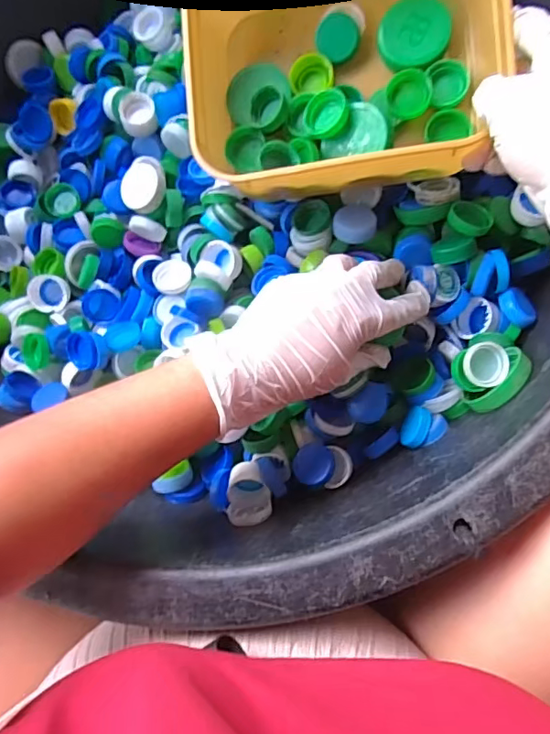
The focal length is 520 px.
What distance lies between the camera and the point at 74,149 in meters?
0.503

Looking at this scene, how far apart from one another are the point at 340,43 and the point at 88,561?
383 mm

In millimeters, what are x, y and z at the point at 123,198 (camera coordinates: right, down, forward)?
(-132, -147, 454)

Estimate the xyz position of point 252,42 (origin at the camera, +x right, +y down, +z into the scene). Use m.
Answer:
(-0.017, -0.246, 0.396)

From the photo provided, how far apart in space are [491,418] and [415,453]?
0.062m

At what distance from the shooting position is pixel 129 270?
1.497ft

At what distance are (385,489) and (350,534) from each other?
0.059 m

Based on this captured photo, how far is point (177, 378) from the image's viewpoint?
297mm

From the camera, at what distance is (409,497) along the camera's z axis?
32.0 cm

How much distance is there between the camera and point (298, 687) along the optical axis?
222mm

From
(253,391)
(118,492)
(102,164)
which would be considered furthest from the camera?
(102,164)

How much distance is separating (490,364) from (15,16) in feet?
1.831

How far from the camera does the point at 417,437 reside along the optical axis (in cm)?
38.1

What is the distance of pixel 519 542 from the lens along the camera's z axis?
12.32 inches

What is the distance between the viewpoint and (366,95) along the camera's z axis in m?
0.383

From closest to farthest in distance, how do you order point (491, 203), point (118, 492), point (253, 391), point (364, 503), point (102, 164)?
point (118, 492), point (253, 391), point (364, 503), point (491, 203), point (102, 164)

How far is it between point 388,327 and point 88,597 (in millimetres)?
248

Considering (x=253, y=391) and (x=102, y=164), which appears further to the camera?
(x=102, y=164)

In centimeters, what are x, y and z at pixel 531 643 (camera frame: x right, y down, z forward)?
(14.7, 15.9, 30.1)

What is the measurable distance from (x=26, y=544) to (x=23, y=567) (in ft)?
0.059

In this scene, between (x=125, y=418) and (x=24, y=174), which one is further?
(x=24, y=174)

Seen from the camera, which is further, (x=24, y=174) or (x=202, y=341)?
(x=24, y=174)

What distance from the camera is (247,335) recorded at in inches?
12.74
